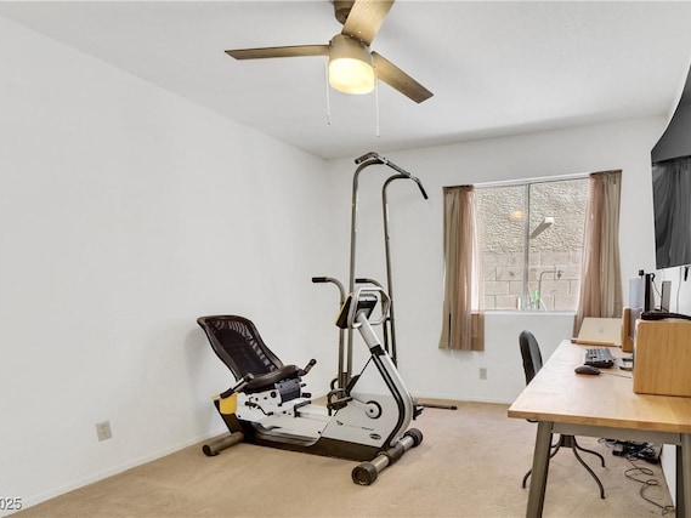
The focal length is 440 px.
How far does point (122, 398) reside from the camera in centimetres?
288

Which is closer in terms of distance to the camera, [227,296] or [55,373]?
[55,373]

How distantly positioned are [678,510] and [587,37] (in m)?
2.42

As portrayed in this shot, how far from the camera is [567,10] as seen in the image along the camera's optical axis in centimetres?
231

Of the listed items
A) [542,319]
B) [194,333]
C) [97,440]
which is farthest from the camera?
[542,319]

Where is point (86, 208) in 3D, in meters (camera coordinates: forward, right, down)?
(2.75, -1.62, -0.32)

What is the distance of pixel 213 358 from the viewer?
11.8 ft

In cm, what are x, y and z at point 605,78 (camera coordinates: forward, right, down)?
(311, 182, -127)

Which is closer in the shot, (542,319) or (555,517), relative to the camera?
(555,517)

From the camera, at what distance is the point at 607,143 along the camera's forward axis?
4023 mm

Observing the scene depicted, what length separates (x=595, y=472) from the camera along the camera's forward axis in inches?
108

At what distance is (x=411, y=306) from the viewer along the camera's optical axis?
4.83m

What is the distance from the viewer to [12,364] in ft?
7.69

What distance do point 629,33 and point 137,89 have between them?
10.2ft

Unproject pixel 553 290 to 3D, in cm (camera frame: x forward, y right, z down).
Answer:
(431, 202, 31)

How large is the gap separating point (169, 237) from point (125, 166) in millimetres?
583

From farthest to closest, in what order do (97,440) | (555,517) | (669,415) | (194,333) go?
1. (194,333)
2. (97,440)
3. (555,517)
4. (669,415)

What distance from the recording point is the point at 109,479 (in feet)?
8.92

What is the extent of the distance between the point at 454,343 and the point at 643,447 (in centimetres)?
180

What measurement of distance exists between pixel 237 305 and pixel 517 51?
2.87 meters

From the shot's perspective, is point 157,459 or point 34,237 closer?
point 34,237

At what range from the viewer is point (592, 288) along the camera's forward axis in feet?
13.1

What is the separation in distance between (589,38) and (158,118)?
2.88 metres
